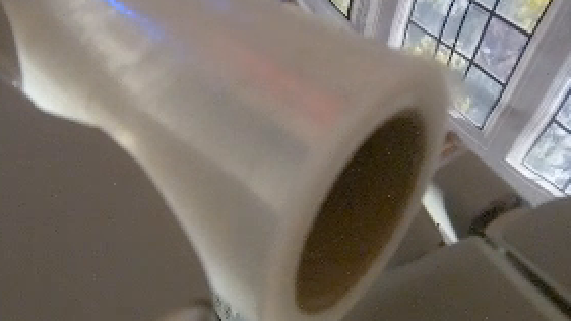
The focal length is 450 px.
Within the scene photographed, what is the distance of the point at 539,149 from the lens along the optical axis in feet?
1.835

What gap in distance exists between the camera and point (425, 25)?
638mm

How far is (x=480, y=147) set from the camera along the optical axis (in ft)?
2.048

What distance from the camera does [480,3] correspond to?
1.850 ft

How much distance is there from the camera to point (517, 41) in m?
0.542

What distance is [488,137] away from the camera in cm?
61.0

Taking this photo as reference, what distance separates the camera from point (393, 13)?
0.678m
